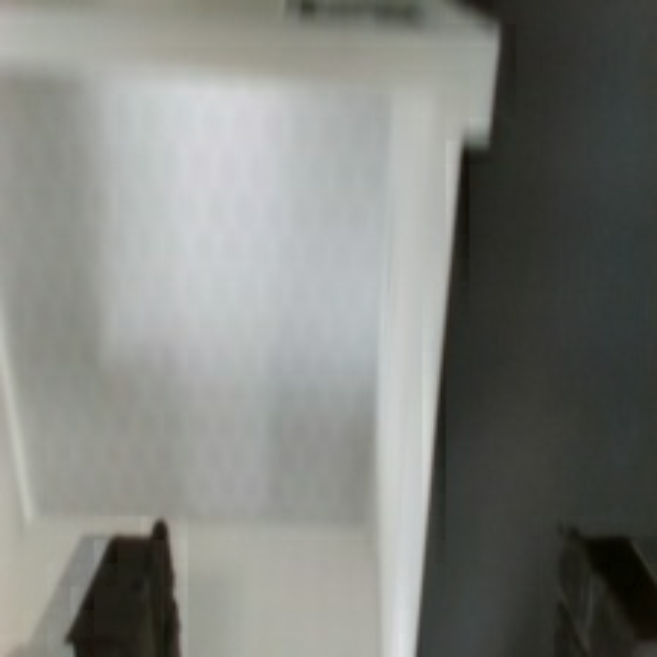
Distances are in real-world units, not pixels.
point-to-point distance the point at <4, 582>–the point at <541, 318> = 145 millimetres
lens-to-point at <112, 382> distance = 122 millimetres
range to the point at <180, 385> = 123 millimetres
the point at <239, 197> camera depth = 111 millimetres
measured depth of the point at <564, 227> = 117 millimetres
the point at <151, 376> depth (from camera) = 122 millimetres
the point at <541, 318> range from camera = 123 millimetres
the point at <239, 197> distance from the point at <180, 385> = 34 millimetres
